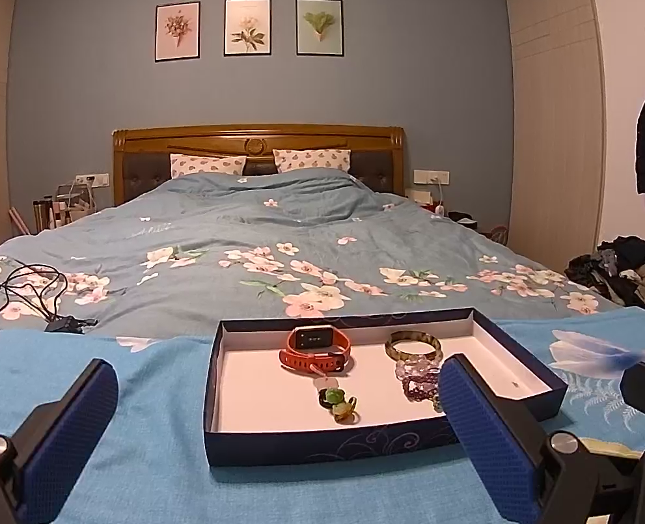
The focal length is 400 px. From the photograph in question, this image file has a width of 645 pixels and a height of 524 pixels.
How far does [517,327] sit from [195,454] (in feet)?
1.311

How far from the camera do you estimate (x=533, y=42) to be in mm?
2068

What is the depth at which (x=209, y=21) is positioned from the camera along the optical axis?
6.892 feet

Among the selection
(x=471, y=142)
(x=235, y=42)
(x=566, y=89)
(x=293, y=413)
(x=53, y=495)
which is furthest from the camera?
(x=471, y=142)

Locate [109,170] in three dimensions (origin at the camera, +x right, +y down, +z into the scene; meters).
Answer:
(-1.361, -0.586, 2.277)

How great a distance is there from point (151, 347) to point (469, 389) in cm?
36.4

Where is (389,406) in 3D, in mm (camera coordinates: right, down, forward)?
(59, 123, 326)

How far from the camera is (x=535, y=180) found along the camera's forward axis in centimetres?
231.9

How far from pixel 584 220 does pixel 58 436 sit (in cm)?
238.4

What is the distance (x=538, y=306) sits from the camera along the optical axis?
2.473ft

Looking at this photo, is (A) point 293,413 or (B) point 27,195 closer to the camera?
(A) point 293,413

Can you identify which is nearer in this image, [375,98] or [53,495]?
[53,495]

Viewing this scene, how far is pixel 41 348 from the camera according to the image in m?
0.356

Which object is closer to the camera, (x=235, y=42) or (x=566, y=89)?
(x=566, y=89)

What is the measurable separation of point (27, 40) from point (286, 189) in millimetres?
2207

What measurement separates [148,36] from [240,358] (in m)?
2.481

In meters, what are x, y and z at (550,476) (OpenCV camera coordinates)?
(0.046, 0.042, 0.061)

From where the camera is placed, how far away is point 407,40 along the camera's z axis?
89.36 inches

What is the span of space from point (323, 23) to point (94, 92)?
1.540 metres

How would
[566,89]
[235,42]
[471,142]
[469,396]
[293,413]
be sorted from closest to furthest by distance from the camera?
[469,396] → [293,413] → [566,89] → [235,42] → [471,142]

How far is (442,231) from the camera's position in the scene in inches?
56.04

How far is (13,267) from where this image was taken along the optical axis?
33.70 inches

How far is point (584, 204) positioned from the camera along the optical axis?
6.118ft
